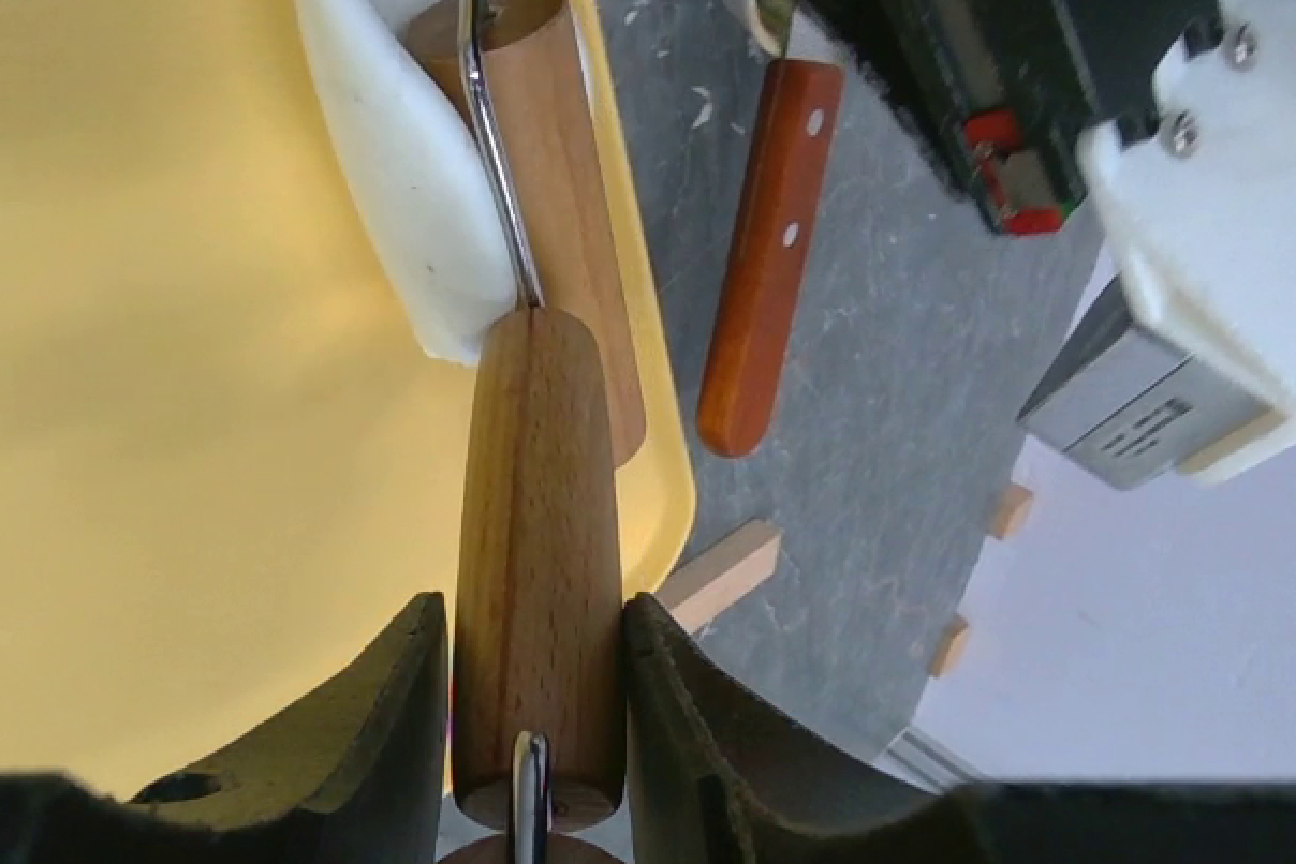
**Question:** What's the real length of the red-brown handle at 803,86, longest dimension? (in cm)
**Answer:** Around 11.2 cm, longest side.

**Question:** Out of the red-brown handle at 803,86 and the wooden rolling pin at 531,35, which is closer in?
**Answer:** Pretty sure it's the wooden rolling pin.

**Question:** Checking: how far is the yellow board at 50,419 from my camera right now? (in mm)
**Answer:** Depth: 178 mm.

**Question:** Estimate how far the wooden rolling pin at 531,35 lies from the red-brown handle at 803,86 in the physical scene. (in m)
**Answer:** They're about 0.122 m apart.

